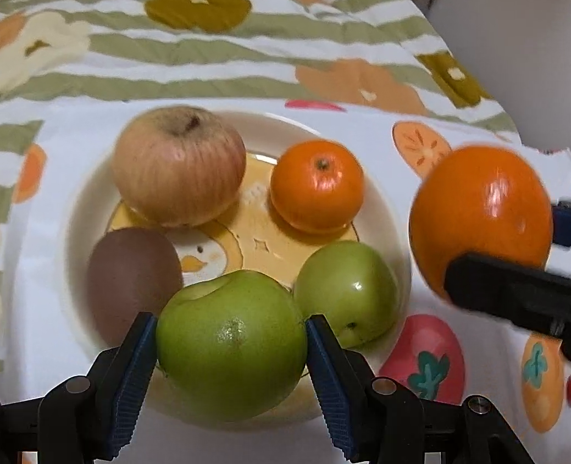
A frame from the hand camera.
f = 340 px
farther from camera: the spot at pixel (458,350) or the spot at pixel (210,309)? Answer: the spot at pixel (458,350)
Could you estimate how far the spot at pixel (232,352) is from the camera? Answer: about 9.2 centimetres
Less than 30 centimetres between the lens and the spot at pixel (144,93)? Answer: no
